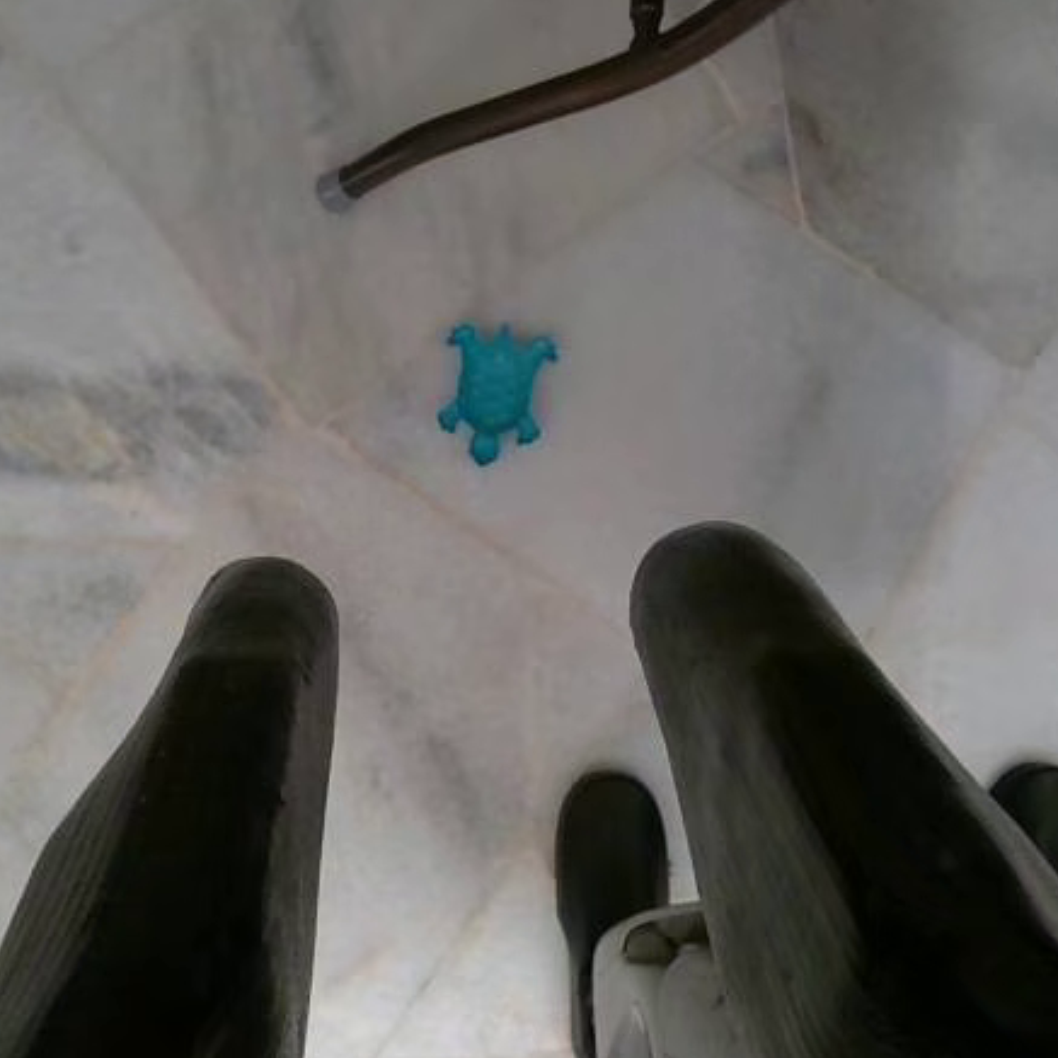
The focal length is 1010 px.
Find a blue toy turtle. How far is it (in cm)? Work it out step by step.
Location: (495, 386)
Endpoints: (490, 464), (504, 324)
Size in the image = √((504 - 490)² + (464 - 324)²) = 141 px
True size ≈ 9.2 cm
Distance = focal length × true size / size in the image = 1010 × 9.2 / 141 = 65.9 cm
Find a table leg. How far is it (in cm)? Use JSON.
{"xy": [565, 90], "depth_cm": 53.8}
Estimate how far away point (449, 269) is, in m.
0.666
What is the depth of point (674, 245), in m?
0.657
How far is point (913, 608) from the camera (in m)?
0.637
